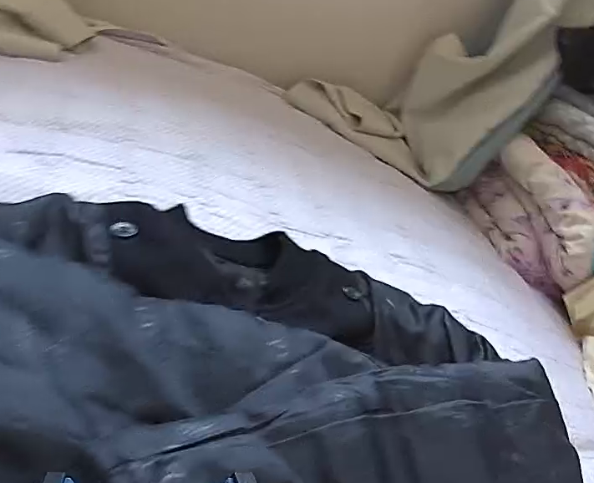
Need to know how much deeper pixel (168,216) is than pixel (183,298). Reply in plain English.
Pixel (168,216) is 54 mm farther back.

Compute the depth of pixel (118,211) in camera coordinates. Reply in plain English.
Estimated at 323 mm.

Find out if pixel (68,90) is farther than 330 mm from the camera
yes

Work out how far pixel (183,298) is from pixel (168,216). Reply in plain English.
Looks like 79 mm.

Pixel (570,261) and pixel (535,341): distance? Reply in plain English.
My estimate is 193 mm.

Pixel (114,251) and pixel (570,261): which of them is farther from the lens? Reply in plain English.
My answer is pixel (570,261).

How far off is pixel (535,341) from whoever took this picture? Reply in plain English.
It's 621 mm away.

